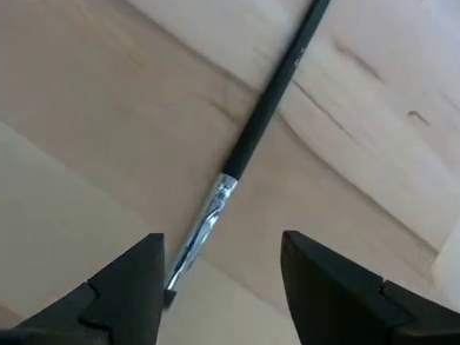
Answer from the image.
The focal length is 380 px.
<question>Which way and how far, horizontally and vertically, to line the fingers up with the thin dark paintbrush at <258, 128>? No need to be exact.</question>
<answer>Shift it 0.01 m right and 0.03 m up.</answer>
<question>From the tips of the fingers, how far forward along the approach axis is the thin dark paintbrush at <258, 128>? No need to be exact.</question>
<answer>0.04 m or so.</answer>
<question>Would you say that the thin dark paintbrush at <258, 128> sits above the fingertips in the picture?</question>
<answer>Yes.</answer>
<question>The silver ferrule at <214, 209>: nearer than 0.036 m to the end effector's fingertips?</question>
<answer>Yes</answer>
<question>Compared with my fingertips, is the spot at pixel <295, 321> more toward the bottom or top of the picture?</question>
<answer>The spot at pixel <295, 321> is nearer the bottom of the picture than the fingertips.</answer>
